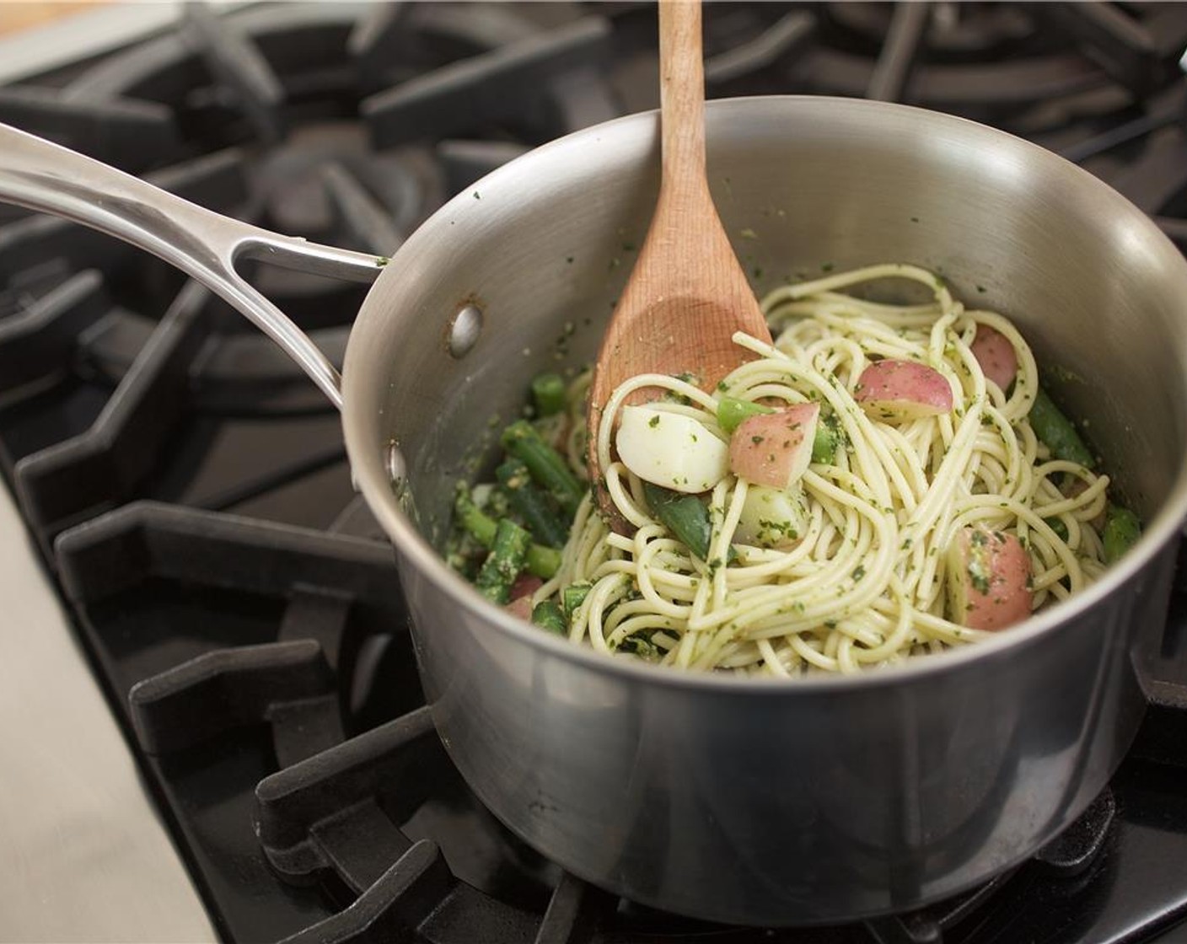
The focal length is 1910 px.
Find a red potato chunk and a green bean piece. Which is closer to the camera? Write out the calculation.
Red potato chunk: pixel (989, 578), depth ≈ 42.9 cm
Green bean piece: pixel (486, 536), depth ≈ 47.5 cm
Compare the depths: 42.9 < 47.5
Closer to the camera: red potato chunk
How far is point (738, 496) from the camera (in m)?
0.447
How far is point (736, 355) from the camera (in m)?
0.484
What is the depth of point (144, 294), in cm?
56.6
